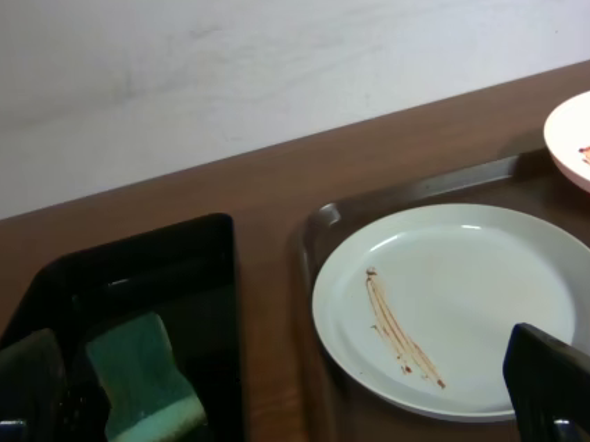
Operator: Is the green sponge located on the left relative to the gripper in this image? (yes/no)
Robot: Yes
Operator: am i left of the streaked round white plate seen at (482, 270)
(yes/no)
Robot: Yes
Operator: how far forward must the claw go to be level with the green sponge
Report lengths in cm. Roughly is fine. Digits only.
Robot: 11
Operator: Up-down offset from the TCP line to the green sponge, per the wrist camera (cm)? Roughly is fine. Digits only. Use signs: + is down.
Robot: 16
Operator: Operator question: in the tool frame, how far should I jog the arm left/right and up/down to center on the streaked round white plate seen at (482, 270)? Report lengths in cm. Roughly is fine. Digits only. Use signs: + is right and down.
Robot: [14, 12]
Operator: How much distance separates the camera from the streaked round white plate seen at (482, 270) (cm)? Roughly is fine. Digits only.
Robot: 33
